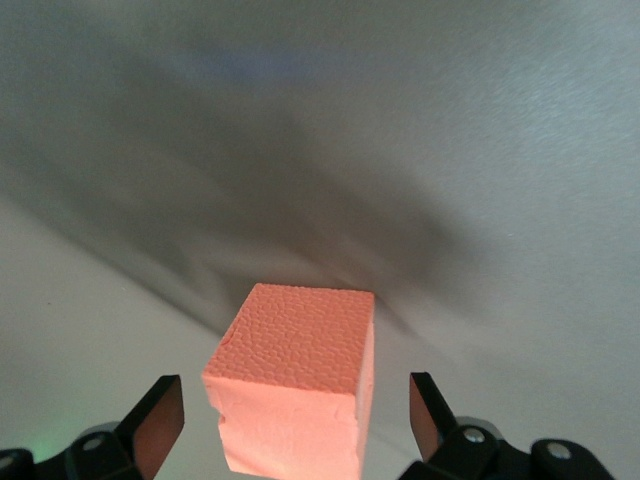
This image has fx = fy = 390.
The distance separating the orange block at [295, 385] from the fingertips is 3.5cm.
